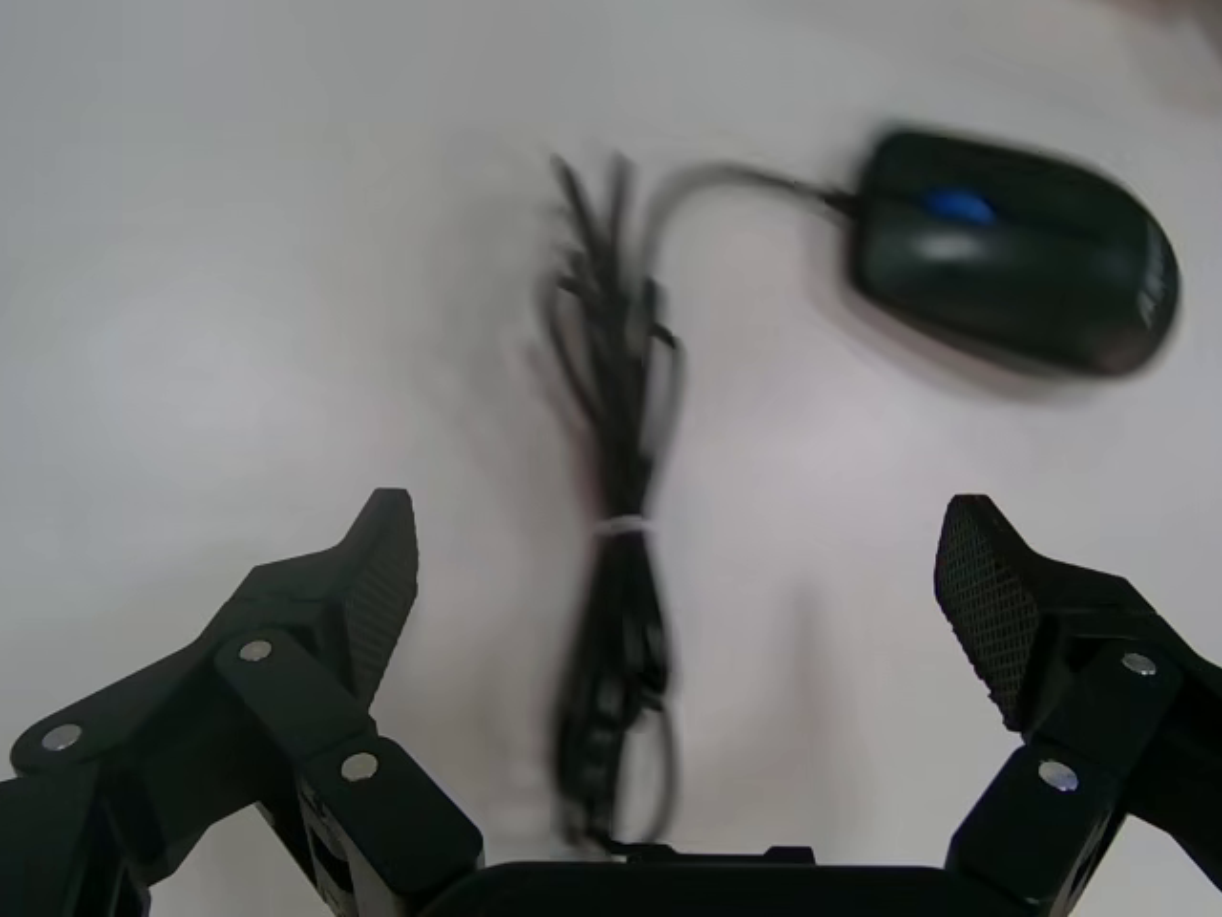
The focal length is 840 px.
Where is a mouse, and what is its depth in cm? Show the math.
Position in the image: (1016, 247)
Endpoints: (842, 213), (1179, 297)
Span in pixels = sqrt((1179 - 842)**2 + (297 - 213)**2) = 347 px
Real span ~ 10.8 cm
Distance from the camera = focal length * real span / span in pixels = 840 * 10.8 / 347 = 26.1 cm
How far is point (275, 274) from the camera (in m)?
0.199
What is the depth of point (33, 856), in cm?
7.2
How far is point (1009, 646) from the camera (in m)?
0.125
